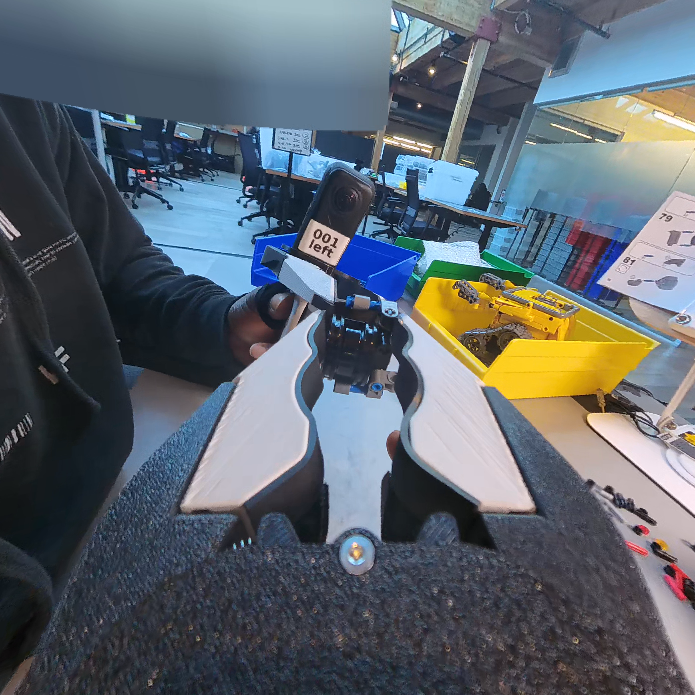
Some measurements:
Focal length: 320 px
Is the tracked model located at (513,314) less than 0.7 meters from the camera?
yes

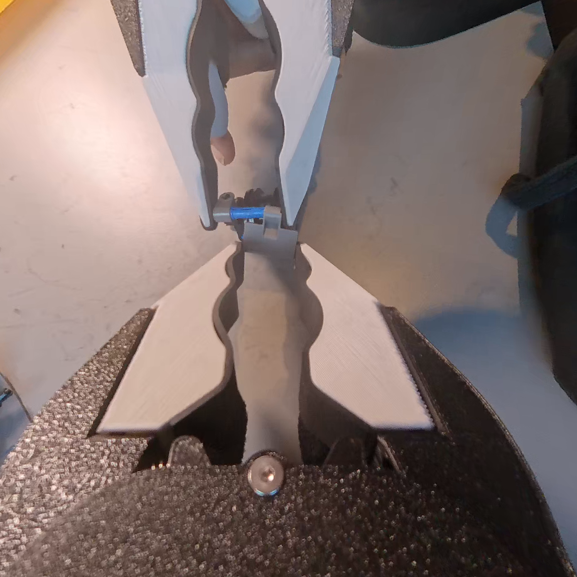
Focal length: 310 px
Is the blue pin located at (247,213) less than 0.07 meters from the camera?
no

